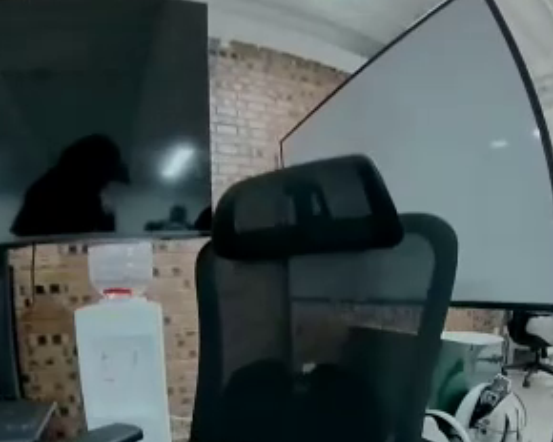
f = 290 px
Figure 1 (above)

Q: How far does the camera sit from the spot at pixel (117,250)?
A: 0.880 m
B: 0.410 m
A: A
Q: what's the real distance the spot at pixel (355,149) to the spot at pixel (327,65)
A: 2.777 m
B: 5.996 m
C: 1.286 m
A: C
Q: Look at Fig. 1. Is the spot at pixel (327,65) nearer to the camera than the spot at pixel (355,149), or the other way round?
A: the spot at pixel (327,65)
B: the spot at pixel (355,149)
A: B
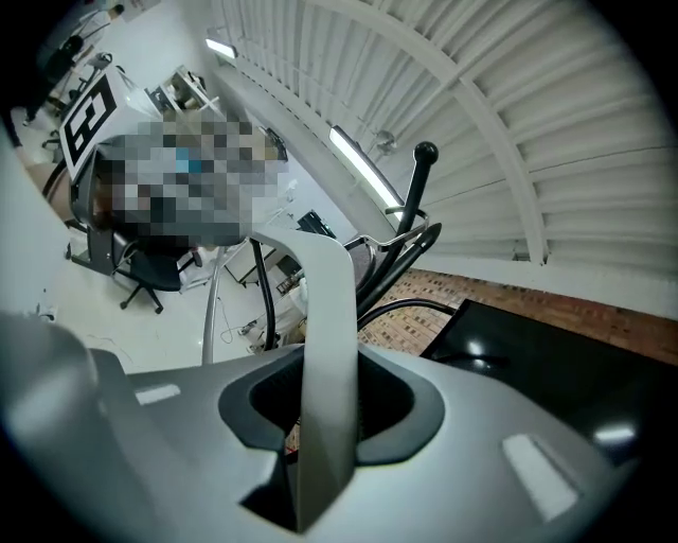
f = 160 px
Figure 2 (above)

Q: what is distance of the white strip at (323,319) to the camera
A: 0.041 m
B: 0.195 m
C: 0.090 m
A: C
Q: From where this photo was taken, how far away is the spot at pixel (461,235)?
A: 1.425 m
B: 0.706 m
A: A
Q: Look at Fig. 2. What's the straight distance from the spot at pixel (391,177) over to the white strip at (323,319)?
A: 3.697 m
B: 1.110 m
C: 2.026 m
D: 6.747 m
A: C
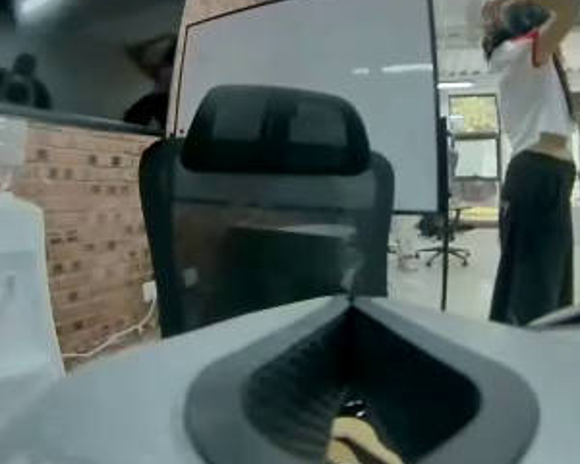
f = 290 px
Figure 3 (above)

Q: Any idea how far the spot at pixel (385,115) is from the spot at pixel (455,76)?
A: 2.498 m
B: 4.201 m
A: B
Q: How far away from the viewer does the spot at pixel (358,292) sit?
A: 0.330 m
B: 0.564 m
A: B
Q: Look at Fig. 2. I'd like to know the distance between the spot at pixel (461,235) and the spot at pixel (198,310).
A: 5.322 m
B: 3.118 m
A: B
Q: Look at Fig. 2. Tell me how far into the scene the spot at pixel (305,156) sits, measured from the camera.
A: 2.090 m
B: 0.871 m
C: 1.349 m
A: A
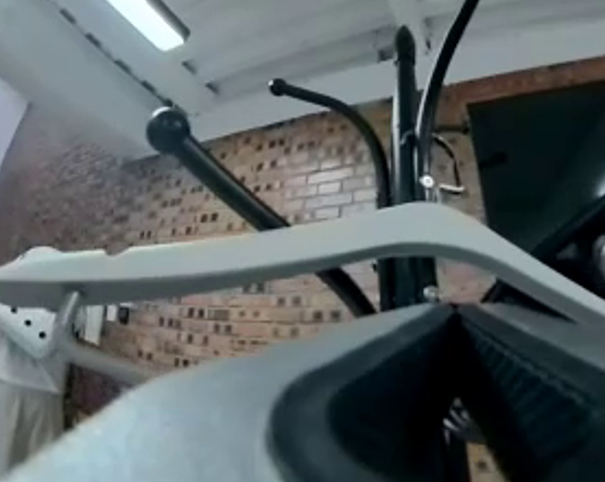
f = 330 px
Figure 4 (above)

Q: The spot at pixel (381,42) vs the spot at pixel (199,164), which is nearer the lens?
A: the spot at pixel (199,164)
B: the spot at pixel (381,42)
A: A
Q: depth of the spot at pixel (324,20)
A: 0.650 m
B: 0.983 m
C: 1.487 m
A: C
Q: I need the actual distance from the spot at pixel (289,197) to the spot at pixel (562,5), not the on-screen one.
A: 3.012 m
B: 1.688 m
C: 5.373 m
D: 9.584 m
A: B
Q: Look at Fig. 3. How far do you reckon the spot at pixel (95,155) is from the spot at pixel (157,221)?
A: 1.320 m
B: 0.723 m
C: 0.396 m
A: B
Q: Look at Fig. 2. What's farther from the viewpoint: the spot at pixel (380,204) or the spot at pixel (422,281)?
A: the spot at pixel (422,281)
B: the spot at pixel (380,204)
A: B
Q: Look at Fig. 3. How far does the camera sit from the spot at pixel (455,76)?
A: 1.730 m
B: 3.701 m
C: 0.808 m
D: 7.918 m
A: B
